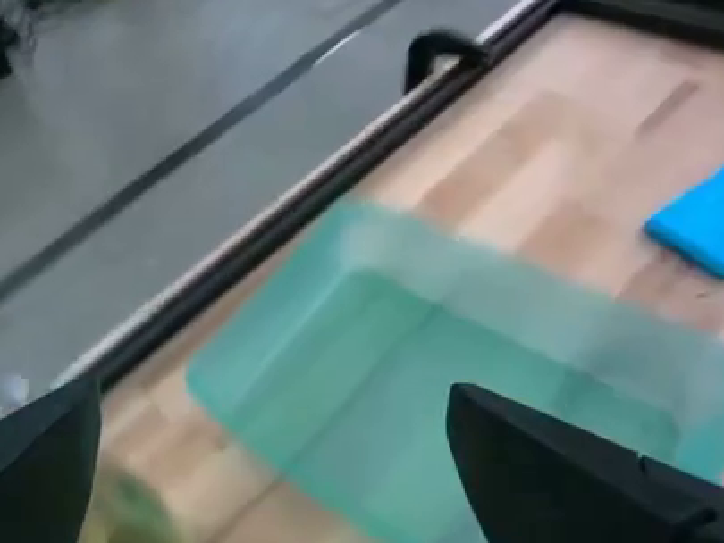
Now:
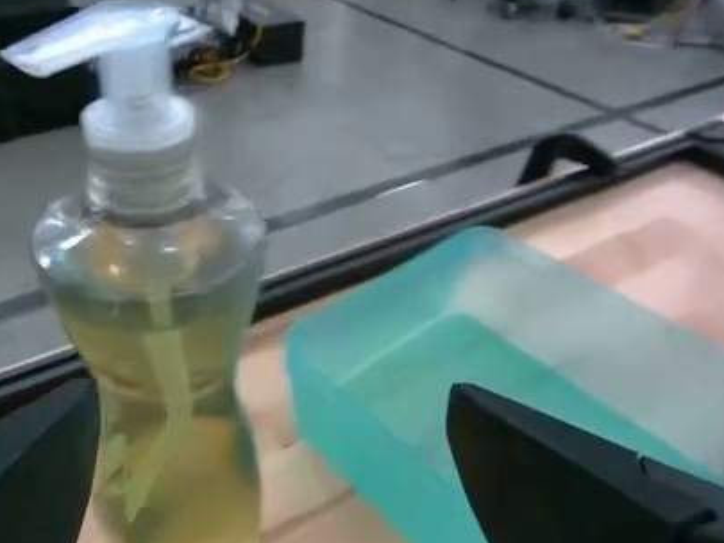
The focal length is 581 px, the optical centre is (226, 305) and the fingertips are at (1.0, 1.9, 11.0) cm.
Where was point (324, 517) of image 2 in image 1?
[263, 504]
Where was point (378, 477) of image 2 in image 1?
[305, 457]
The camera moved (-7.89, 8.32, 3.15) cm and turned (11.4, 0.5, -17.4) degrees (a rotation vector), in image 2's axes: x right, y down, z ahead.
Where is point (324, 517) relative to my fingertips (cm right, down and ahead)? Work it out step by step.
Same point in image 1: (263, 504)
Lens distortion: small
Corrected for the turn = (263, 504) rotated by (-11.4, -0.5, 17.4) degrees = (176, 644)
Disparity in x = 176 - 324 = -148 px
Pixels from centre = 176 - 226 = -50 px
Depth = (focal length * move right - pixels from centre * move ahead) / disparity = (581 * (-7.89) - (-50) * 3.15) / (-148) = (-4584.09 - (-157.5)) / (-148) = -4426.59 / (-148) = 29.9 cm
Right of the camera = (x - centre x) * depth / focal length = (324 - 226) * 29.9 / 581 = 5.0 cm
Down from the camera = (y - centre y) * depth / focal length = (517 - 305) * 29.9 / 581 = 10.9 cm
From the fingertips = (right, down, depth) - fingertips = (5.0, 10.9, 29.9) - (1.0, 1.9, 11.0) = (4.0, 9.0, 18.9) cm
If I closed now, would that point be between the fingertips? no
